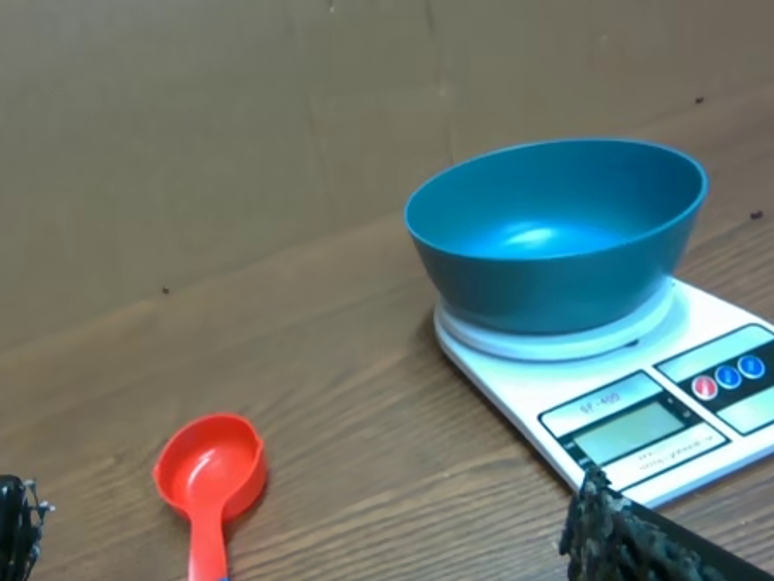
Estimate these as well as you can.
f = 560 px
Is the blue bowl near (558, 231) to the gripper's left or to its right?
right

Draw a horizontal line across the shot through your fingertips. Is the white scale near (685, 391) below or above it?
above

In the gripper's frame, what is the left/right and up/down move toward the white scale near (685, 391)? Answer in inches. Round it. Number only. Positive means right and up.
(8, -4)

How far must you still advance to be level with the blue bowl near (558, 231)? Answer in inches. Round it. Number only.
13

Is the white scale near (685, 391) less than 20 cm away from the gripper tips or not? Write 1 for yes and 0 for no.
0

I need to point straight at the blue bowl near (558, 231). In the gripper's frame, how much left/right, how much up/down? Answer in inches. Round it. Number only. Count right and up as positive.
(7, -2)

